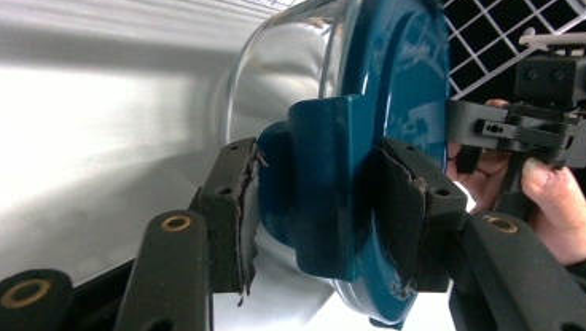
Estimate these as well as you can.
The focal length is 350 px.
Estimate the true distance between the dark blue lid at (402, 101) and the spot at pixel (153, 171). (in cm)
Roughly 11.1 centimeters.

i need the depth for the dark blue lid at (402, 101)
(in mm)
It's 157 millimeters away.

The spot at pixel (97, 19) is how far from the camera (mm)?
Close to 151 millimeters.

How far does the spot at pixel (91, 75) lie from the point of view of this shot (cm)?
Its depth is about 13.5 centimeters.

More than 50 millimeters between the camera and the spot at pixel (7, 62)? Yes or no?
Yes.

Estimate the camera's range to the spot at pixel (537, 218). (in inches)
That's 9.5 inches.

